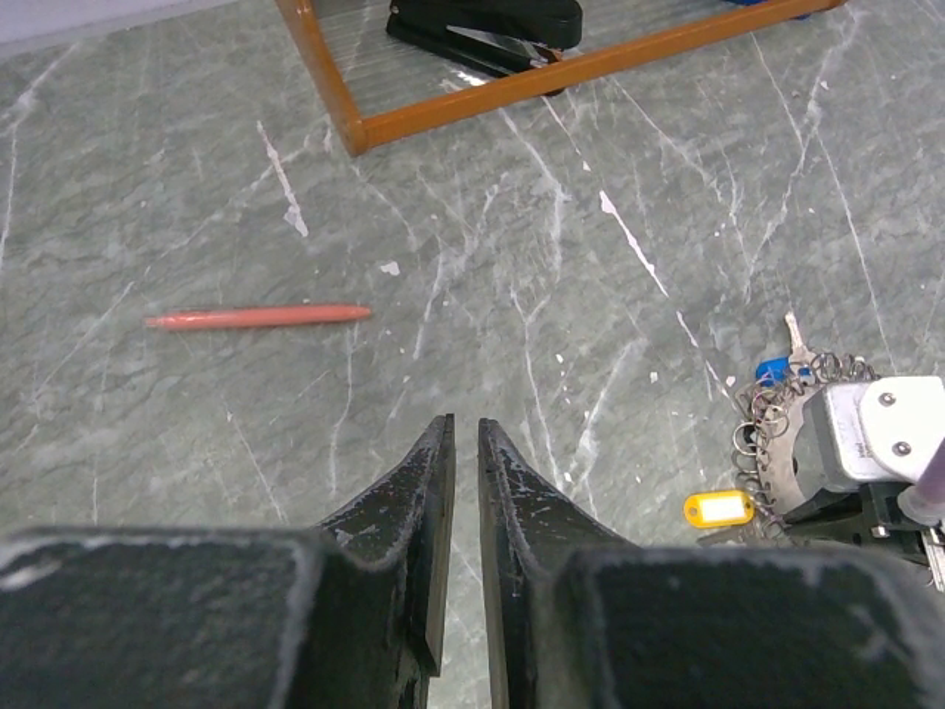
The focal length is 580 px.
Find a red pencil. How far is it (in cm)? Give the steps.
Pixel: (281, 316)
Edge pixels: (147, 324), (369, 311)
Span in the image = √((369 − 147)² + (324 − 311)²) = 222 px
True span ≈ 14.6 cm
Distance from the camera = focal length × true span ÷ span in the image = 580 × 14.6 ÷ 222 = 38.1 cm
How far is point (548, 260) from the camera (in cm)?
43.3
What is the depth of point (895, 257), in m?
0.476
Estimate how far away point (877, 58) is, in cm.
54.5
